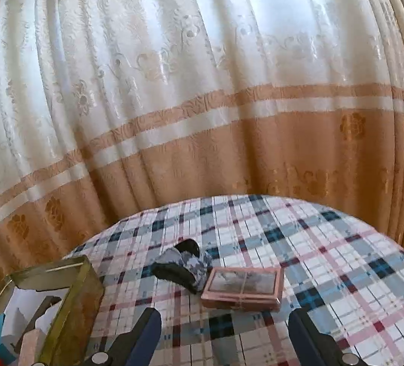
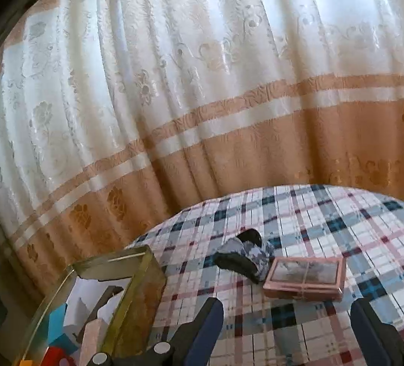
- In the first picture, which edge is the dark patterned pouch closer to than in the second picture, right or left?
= left
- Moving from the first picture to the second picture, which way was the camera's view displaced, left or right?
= left
